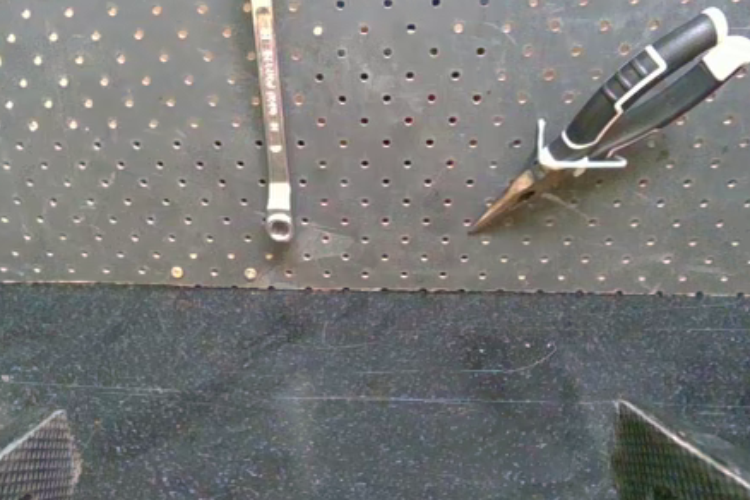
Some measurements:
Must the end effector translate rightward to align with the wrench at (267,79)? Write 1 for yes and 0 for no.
0
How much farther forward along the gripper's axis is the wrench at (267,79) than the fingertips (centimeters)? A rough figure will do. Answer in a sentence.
The approach depth from the fingertips to the wrench at (267,79) is about 25 cm.
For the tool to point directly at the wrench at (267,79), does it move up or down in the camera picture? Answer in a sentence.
In image space, the end effector points at the wrench at (267,79) after moving up.
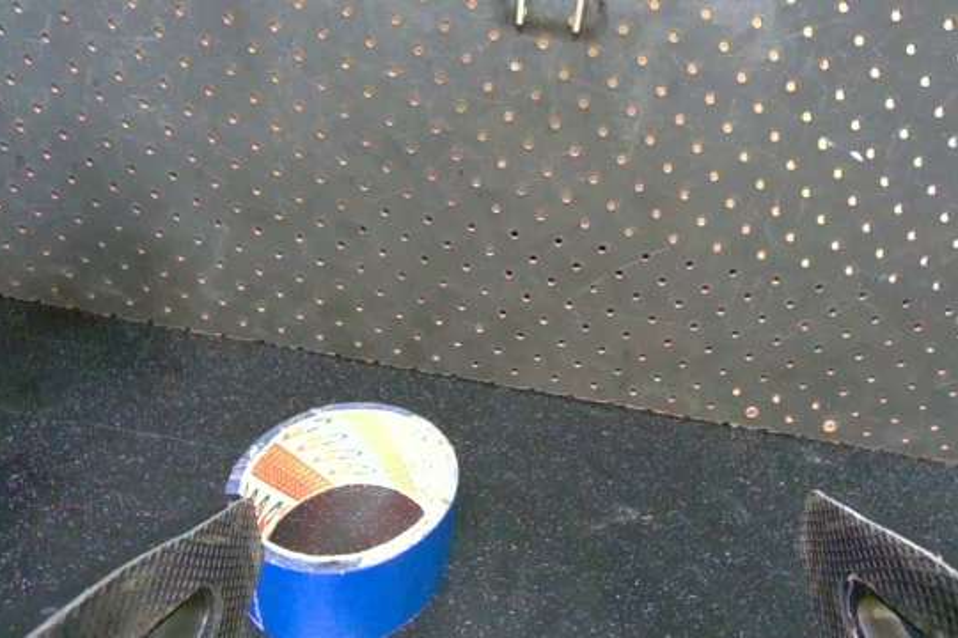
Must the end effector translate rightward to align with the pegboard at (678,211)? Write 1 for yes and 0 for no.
1
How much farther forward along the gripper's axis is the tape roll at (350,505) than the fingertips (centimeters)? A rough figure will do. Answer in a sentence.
The approach depth from the fingertips to the tape roll at (350,505) is about 13 cm.
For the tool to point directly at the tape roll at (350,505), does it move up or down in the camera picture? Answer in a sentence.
In image space, the end effector points at the tape roll at (350,505) after moving down.
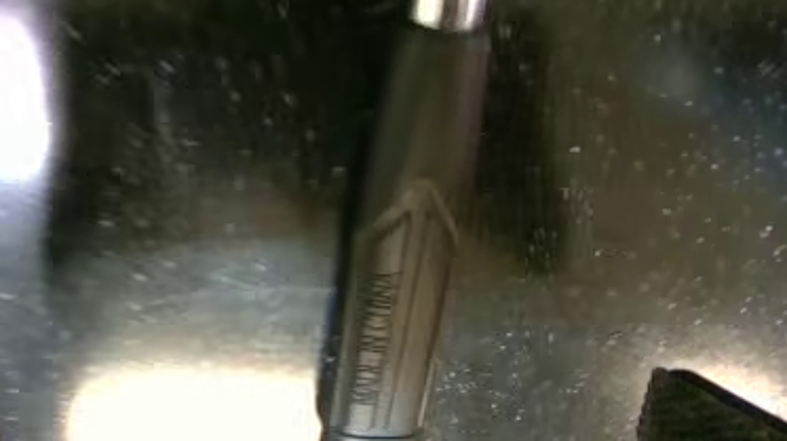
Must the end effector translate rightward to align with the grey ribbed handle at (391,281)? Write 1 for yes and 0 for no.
1
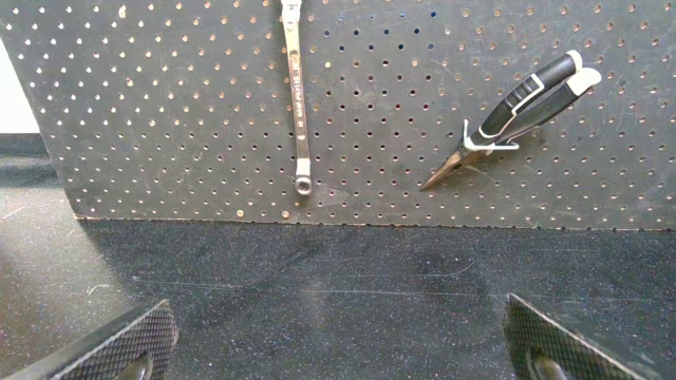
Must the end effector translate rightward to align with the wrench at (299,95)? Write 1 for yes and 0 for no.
0
